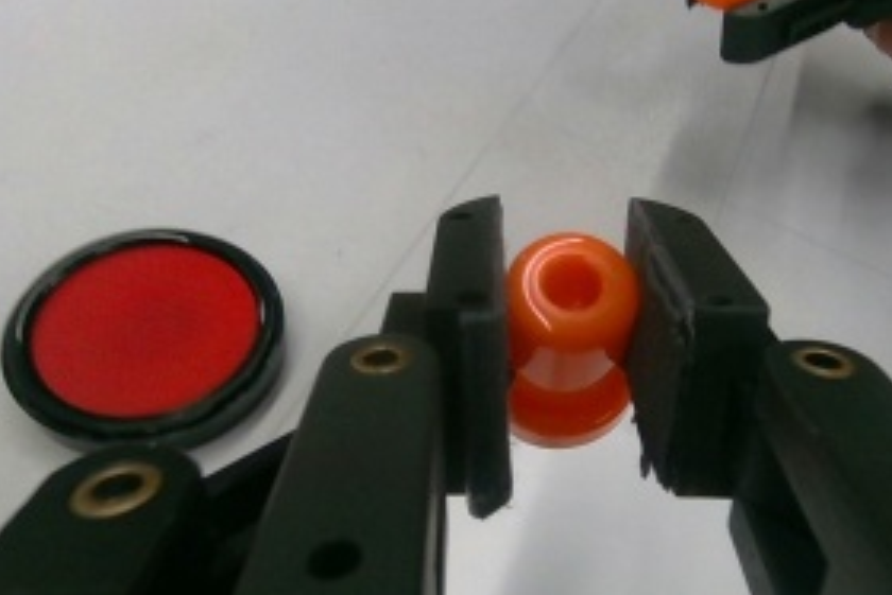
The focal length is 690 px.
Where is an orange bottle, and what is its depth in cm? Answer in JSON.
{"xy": [568, 278], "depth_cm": 10.1}
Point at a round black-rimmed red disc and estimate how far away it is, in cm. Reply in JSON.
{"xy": [141, 332], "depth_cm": 18.2}
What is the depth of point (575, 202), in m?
0.260
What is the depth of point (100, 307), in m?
0.184
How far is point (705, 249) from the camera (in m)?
0.093
